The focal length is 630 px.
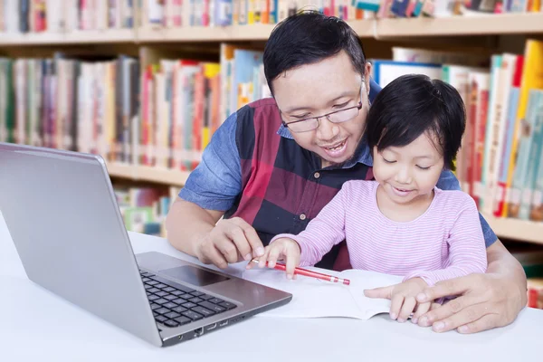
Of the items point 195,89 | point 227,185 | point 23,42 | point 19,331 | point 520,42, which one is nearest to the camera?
point 19,331

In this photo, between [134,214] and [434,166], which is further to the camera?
[134,214]

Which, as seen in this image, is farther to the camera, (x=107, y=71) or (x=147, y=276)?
(x=107, y=71)

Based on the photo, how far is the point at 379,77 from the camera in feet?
4.90

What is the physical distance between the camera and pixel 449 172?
1.09 meters

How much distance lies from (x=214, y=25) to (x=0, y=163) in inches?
48.9

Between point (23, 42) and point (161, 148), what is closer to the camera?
point (161, 148)

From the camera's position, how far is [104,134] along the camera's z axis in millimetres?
2305

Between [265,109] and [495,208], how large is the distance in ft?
1.92

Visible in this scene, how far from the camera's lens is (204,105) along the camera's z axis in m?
2.00

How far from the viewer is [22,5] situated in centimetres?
254

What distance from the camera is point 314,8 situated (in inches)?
64.7

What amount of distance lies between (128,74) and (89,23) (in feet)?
0.90

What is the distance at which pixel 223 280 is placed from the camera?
2.85ft

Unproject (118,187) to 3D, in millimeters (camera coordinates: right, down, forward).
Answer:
(-612, 27, 2508)

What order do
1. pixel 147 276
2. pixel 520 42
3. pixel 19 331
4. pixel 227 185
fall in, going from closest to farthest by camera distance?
pixel 19 331 < pixel 147 276 < pixel 227 185 < pixel 520 42

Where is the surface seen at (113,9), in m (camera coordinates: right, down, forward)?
(-0.56, -0.60, 2.21)

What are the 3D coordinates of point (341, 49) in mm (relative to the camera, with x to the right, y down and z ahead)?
(115, -217, 1034)

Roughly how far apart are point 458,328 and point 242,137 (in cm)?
64

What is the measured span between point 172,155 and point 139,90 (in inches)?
11.4

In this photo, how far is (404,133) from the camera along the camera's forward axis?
37.2 inches

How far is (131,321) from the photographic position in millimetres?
663

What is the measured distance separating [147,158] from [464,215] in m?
1.41
